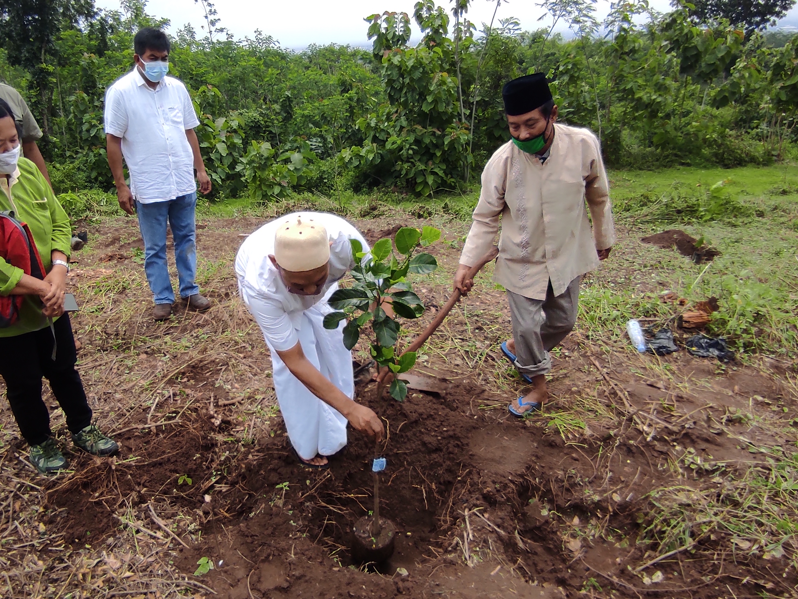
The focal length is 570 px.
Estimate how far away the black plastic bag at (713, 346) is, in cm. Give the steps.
Edge pixels: (685, 343), (734, 353)
Actual span ≈ 28.1 cm
Apparent span = √((734 - 685)² + (353 - 343)²) = 50 px
Depth = focal length × actual span / apparent span = 570 × 28.1 / 50 = 320.3 cm
